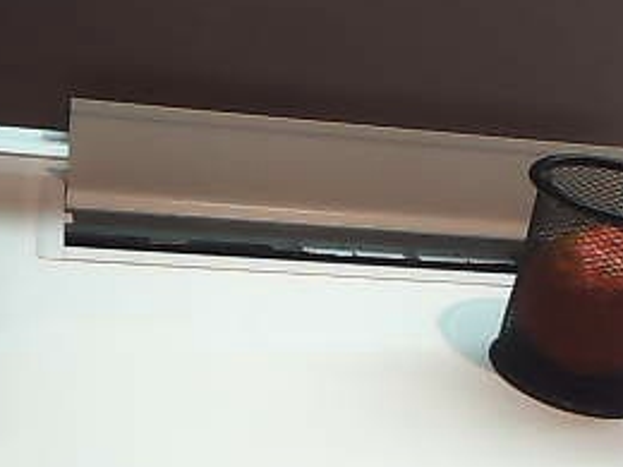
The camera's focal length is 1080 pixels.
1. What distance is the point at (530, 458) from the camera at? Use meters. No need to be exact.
~0.46 m
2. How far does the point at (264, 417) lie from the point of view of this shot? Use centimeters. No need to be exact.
~45 cm
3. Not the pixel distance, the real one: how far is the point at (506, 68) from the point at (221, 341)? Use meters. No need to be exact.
~0.31 m
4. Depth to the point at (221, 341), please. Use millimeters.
~508 mm
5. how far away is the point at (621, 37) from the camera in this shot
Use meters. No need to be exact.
~0.72 m
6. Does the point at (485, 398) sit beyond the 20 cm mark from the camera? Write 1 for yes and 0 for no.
1
